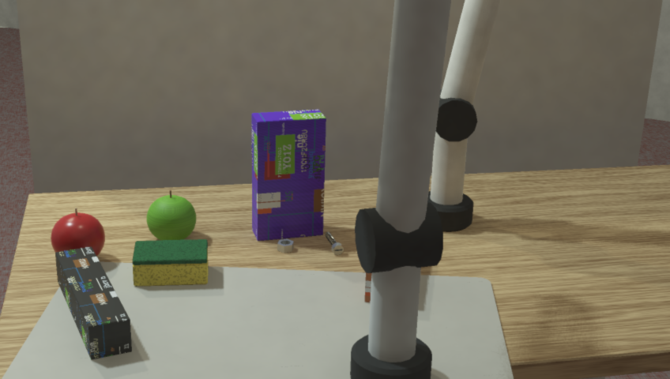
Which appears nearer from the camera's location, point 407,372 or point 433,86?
point 433,86

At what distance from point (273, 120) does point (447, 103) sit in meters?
0.228

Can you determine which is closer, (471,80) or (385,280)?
(385,280)

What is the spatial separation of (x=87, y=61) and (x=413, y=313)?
2.653ft

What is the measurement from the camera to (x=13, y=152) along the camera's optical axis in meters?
3.584

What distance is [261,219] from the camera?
1304 millimetres

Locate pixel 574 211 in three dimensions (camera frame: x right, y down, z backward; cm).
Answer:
(34.6, 3.1, -143.9)

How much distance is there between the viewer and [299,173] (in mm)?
1293

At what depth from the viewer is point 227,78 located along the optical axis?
160.0 cm

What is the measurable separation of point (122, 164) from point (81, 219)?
416mm

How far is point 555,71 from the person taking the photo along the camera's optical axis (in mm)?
1706

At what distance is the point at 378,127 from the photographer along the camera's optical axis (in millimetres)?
1682

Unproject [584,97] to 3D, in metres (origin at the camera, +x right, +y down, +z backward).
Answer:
(0.436, -0.161, -1.736)

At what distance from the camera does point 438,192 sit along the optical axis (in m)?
1.354

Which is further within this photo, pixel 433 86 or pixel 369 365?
pixel 369 365

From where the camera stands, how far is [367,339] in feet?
3.334

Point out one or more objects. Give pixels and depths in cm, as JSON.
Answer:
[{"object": "nut", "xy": [285, 245], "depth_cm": 128.0}]

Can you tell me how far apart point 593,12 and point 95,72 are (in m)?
0.829
